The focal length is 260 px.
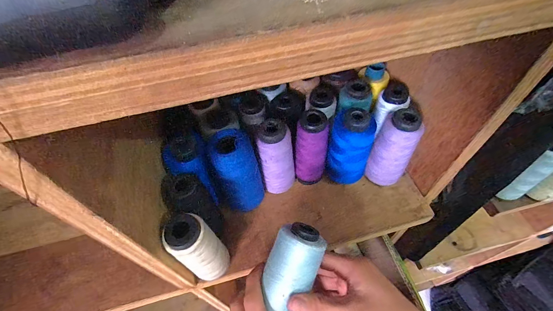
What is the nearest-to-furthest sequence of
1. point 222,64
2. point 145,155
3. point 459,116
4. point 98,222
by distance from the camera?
point 222,64 → point 98,222 → point 145,155 → point 459,116

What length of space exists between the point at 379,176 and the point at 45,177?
1.136 feet

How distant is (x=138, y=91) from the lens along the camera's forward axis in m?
0.101

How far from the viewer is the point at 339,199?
36.9cm

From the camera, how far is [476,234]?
65.9 centimetres

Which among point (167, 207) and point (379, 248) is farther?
point (379, 248)

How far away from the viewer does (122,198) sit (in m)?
0.188

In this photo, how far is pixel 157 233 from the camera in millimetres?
232

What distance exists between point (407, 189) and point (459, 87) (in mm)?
159

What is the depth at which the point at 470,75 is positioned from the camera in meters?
0.253

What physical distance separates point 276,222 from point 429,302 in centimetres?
114.1

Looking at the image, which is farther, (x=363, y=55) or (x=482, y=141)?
(x=482, y=141)

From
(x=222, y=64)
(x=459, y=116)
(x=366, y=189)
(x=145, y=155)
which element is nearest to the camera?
(x=222, y=64)

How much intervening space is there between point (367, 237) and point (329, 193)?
7.4 centimetres

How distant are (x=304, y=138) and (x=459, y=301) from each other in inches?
45.88

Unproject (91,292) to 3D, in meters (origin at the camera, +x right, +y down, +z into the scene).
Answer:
(-0.219, 0.162, 0.310)

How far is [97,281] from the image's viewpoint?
12.30 inches

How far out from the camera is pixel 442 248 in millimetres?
631

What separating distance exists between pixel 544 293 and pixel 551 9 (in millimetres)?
1127

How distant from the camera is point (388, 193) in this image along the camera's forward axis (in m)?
0.371

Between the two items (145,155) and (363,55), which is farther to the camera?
(145,155)

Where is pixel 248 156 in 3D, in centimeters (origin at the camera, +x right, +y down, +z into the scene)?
(-3.7, 0.1, 34.6)

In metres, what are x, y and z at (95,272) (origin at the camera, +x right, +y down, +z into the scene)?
(-0.218, 0.140, 0.315)
